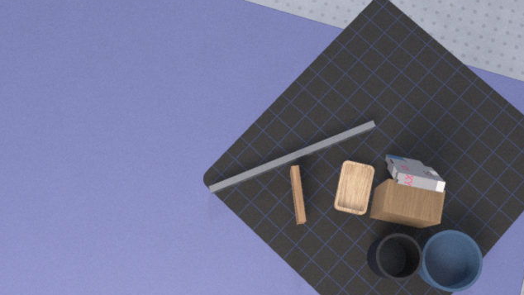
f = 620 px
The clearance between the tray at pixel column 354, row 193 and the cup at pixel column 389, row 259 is 0.039 m.
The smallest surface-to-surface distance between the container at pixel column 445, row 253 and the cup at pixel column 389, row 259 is 0.005 m.
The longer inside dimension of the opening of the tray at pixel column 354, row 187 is 0.061 m.
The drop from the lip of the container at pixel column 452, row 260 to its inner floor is 0.047 m.
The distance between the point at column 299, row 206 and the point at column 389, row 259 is 0.148 m.
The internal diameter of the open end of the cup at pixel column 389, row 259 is 0.051 m.
